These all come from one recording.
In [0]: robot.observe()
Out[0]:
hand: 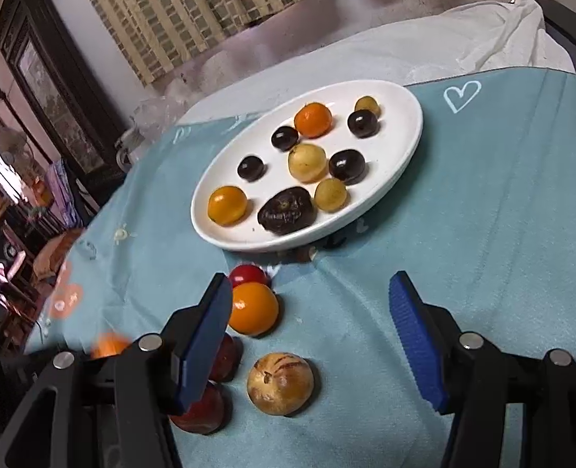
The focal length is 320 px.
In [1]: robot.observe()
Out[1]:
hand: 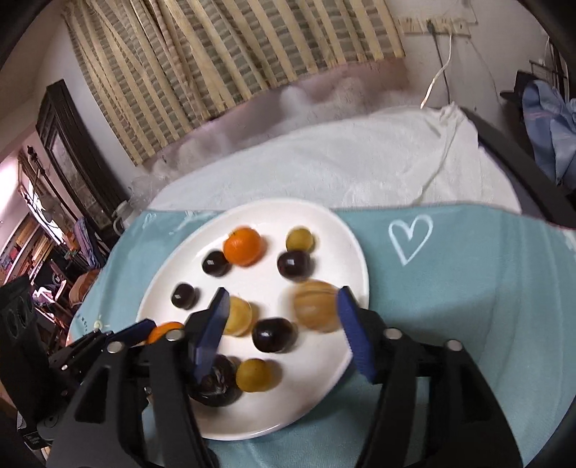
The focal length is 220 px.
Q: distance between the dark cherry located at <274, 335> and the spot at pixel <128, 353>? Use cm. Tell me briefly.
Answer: Best guess: 10.5 cm.
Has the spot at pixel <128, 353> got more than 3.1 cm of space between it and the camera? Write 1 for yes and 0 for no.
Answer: 1
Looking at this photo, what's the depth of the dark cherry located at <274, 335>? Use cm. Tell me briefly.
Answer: Looks like 14.7 cm.
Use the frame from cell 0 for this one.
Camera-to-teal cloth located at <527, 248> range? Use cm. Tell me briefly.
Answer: Roughly 14.5 cm.
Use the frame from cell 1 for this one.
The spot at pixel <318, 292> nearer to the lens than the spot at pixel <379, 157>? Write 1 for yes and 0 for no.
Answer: 1
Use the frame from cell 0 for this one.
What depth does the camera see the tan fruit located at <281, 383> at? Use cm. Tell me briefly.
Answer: About 16.8 cm from the camera.
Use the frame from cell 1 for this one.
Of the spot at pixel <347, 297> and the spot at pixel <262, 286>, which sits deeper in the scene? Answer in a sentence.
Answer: My answer is the spot at pixel <262, 286>.
